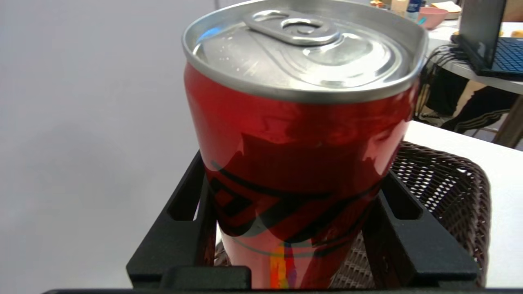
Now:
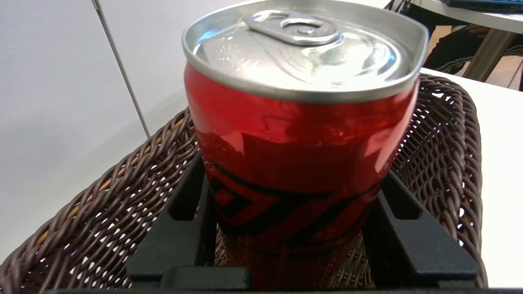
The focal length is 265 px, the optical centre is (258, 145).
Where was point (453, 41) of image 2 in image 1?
[489, 93]
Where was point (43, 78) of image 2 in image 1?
[187, 149]
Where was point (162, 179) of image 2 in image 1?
hidden
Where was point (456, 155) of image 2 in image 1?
[473, 220]
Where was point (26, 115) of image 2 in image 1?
[174, 173]
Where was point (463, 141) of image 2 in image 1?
[478, 210]
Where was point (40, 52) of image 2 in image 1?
[189, 134]
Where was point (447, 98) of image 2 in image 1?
[469, 173]
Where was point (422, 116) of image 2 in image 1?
[451, 185]
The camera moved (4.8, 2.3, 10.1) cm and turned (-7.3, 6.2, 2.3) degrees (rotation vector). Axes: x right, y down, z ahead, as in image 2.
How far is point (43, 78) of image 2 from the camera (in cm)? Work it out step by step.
Same point in image 1: (187, 149)
Lens distortion: small
Without the rotation = (187, 149) rotated by (7.3, -6.2, -2.3) degrees = (154, 118)
Shift in x = 154 - 43 = 111 px
Pixels from centre = 154 - 258 = -104 px
Depth = (focal length · move right - pixels from centre · move ahead) / shift = (265 · 4.8 - (-104) · 10.1) / 111 = (1272 - (-1050.4)) / 111 = 2322.4 / 111 = 20.9 cm
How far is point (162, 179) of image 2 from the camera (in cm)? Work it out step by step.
Same point in image 1: hidden, so can't triangulate
Depth by eye ≈ 20.7 cm
